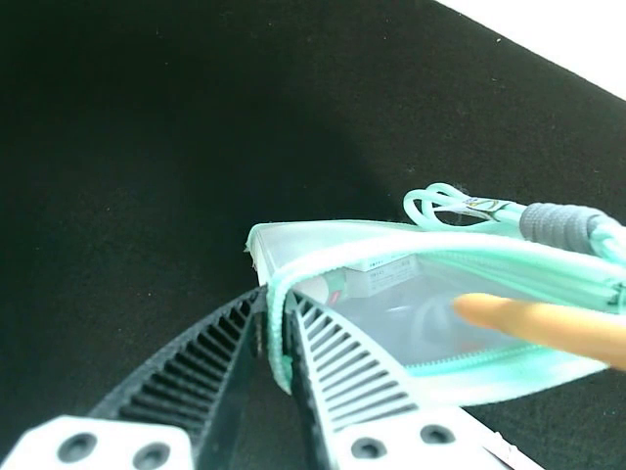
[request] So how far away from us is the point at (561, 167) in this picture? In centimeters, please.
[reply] approximately 29 cm
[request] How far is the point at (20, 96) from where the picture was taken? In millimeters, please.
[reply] approximately 271 mm
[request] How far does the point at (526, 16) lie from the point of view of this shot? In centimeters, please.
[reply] approximately 30 cm
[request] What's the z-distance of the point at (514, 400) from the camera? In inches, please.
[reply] approximately 11 in
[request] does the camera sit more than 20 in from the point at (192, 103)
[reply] no
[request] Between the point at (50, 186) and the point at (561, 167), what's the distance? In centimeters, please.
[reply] approximately 32 cm
